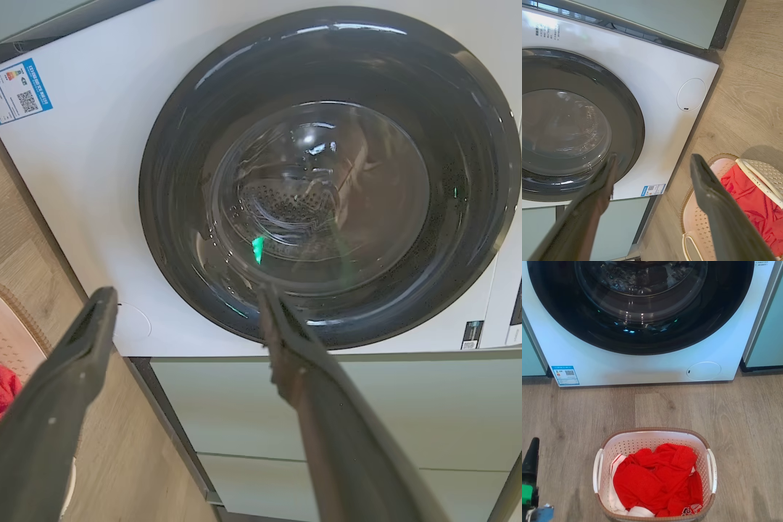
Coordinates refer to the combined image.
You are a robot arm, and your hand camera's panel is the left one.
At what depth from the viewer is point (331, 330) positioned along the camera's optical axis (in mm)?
601

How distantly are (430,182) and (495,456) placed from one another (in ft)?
2.25

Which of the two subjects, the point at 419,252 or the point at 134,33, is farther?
the point at 419,252

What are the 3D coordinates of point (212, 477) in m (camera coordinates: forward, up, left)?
(1.149, -0.703, 0.158)

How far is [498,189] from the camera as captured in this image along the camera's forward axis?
442mm

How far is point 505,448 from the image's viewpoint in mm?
810

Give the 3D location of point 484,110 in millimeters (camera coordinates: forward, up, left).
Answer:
(393, 154, -226)

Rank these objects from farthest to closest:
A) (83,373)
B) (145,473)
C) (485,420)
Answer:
(145,473) → (485,420) → (83,373)

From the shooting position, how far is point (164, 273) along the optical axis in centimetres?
56.4

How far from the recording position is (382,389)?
755mm

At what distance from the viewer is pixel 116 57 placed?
414 mm

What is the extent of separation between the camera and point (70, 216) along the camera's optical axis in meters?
0.56

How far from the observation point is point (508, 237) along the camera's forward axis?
1.690 ft

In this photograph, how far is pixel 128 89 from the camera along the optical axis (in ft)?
1.43

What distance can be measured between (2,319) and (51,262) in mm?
267

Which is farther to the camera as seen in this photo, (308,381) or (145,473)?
(145,473)

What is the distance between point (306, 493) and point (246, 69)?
117.0 cm

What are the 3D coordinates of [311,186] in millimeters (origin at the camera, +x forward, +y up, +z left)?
(514, 104, -68)

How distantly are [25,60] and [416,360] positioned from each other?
791 mm

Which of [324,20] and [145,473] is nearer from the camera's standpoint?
[324,20]

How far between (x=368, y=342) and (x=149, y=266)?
1.248 ft

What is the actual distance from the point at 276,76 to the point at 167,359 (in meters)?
0.62

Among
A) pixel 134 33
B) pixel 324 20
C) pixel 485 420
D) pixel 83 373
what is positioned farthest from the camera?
pixel 485 420
